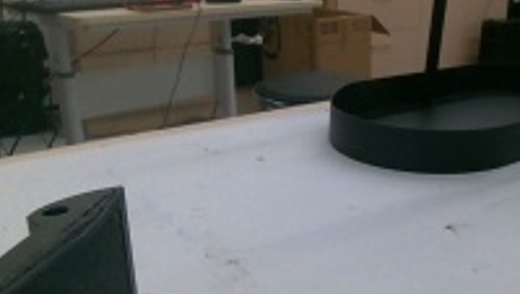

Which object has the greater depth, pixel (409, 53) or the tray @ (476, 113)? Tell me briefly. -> Pixel (409, 53), by depth.
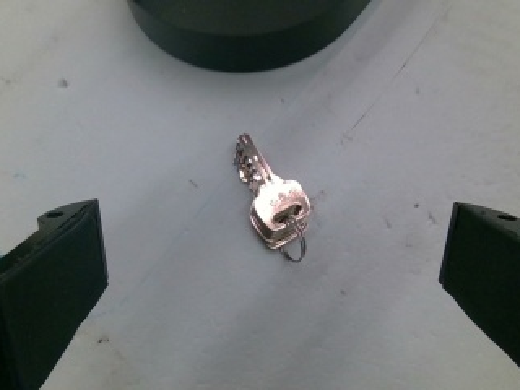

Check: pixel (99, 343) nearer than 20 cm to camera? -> Yes.
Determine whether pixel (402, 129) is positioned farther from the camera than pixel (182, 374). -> Yes.
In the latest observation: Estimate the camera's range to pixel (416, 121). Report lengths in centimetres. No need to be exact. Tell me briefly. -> Approximately 19 cm.
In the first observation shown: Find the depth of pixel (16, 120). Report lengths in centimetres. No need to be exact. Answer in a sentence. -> Pixel (16, 120) sits about 274 cm away.
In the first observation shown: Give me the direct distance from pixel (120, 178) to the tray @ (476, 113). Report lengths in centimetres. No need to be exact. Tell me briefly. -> About 31 cm apart.
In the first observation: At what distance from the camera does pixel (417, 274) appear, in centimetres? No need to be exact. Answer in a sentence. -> I'd estimate 25 cm.
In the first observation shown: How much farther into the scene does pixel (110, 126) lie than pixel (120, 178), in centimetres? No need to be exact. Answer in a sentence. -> I'd say 173 cm.
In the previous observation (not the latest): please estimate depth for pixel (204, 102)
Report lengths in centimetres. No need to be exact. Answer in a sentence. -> Its depth is about 227 cm.
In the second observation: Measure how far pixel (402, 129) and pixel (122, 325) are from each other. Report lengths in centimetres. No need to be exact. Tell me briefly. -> Estimated: 17 cm.
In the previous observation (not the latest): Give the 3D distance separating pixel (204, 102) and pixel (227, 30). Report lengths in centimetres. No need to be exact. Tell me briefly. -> Approximately 32 cm.
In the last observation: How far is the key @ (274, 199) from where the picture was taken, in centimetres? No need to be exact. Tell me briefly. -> Somewhere near 17 cm.
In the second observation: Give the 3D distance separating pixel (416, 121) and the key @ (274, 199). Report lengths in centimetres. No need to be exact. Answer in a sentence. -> It comes to 9 cm.
